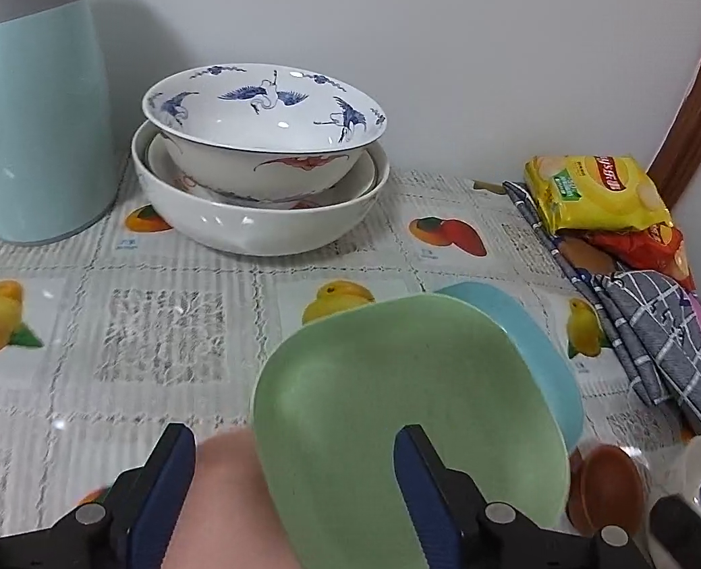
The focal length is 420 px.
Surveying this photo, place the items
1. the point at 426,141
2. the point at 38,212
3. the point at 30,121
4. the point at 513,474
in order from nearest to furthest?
the point at 513,474
the point at 30,121
the point at 38,212
the point at 426,141

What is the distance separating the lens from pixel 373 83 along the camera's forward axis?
399mm

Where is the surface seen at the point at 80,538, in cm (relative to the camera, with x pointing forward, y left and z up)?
(5.3, 4.9, -4.6)

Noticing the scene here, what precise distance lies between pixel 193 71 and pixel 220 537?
0.344m

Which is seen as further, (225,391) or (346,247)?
(346,247)

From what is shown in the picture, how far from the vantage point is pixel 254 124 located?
0.353 metres

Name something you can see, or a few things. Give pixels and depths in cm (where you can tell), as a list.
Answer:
- green plate (368,385): 19.3 cm
- blue plate (523,330): 29.5 cm
- pale blue jug (30,107): 19.4 cm
- folded checked cloth (666,330)

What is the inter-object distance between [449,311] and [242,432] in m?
0.119

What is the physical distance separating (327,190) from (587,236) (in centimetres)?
35.1

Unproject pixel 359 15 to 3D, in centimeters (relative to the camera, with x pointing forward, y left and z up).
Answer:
(34.2, -1.8, 26.1)

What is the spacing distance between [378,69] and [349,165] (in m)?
0.179

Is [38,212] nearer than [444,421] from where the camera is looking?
No

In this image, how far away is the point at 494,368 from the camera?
20.2cm

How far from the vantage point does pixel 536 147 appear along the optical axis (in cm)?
50.5

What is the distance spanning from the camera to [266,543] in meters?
0.164

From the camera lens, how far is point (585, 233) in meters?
0.451

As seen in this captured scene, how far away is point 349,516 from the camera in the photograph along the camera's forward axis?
0.519 feet

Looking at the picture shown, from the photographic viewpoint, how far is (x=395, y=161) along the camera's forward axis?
0.472m
